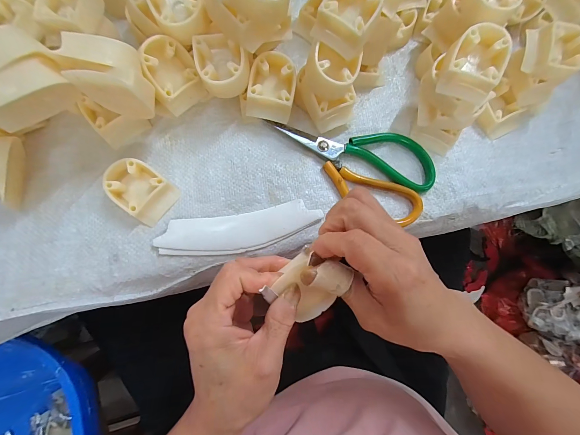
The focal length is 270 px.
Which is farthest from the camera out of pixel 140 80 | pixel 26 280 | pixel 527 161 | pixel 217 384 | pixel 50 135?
pixel 527 161

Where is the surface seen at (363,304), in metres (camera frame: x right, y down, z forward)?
(0.047, 0.056, 0.171)

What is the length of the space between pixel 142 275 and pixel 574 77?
52.9cm

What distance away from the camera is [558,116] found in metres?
0.314

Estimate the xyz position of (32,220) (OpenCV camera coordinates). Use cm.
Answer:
(-24.5, 0.3, 25.5)

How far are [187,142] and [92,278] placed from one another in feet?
0.522

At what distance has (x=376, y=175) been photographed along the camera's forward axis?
29.0 centimetres

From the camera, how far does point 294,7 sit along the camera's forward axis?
0.327 metres

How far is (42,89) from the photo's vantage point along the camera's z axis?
20.1cm

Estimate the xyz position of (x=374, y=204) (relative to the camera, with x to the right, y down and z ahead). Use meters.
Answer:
(0.056, -0.009, 0.179)

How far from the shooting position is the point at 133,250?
25.8 centimetres

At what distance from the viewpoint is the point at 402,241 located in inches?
6.48

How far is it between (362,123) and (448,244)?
0.874ft

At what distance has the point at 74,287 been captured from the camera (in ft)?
0.813

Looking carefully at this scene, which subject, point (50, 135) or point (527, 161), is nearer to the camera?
point (50, 135)

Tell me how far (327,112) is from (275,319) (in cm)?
20.1

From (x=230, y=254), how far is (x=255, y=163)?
9.8cm

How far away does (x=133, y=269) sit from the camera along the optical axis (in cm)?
25.5

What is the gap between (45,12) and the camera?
0.240 m

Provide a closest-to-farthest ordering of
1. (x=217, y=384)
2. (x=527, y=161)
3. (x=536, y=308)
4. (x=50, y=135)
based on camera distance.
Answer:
(x=217, y=384), (x=50, y=135), (x=527, y=161), (x=536, y=308)

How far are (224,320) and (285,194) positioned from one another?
15.0 cm

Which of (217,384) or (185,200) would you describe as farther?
(185,200)

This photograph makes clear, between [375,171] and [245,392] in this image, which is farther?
[375,171]
